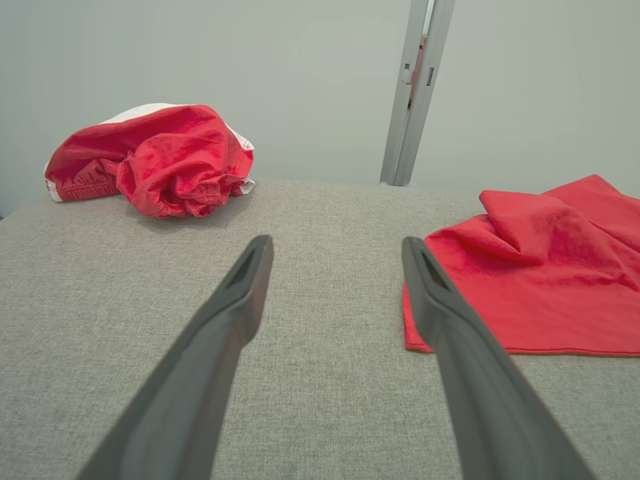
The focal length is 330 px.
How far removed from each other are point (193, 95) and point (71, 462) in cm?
66.1

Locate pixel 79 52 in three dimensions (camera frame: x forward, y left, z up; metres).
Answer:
(0.612, 0.470, 0.366)

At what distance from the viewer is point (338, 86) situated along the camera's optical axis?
25.85 inches

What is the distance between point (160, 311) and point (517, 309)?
0.905ft

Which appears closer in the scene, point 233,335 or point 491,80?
point 233,335

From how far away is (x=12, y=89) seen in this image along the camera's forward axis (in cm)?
64.6

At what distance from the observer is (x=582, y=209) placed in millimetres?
348

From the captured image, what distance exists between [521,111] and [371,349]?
27.90 inches

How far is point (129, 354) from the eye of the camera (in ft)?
0.70

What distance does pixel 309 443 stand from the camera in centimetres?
17.8

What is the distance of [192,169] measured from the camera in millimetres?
313

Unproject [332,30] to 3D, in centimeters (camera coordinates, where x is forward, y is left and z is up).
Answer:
(60.1, -2.4, 39.9)

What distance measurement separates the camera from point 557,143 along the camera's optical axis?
28.46 inches

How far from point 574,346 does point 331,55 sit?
613 mm

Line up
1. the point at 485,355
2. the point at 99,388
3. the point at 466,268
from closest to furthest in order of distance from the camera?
the point at 485,355
the point at 99,388
the point at 466,268

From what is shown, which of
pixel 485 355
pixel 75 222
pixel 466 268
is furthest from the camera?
pixel 75 222

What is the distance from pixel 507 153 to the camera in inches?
29.01

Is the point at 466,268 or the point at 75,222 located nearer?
the point at 466,268

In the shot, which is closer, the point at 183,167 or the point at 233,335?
the point at 233,335

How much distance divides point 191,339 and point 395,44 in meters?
0.70

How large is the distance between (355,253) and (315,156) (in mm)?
479

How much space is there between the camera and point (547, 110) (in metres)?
0.68

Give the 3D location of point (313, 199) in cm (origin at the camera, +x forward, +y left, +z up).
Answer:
(39.8, 0.8, 5.0)
